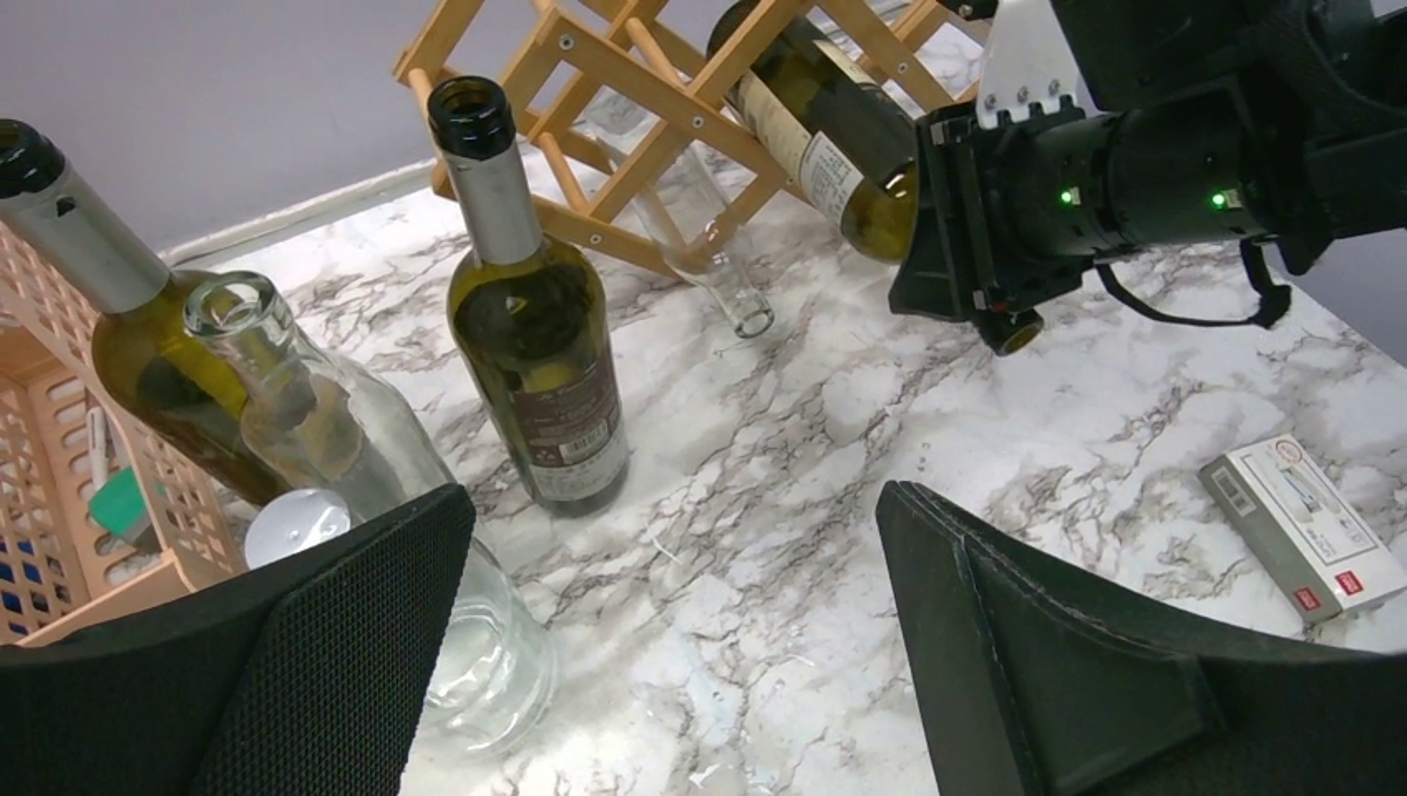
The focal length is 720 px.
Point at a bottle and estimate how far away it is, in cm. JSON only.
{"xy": [525, 282], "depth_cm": 30.5}
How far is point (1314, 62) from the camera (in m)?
0.204
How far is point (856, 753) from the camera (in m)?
0.406
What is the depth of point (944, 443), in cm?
51.1
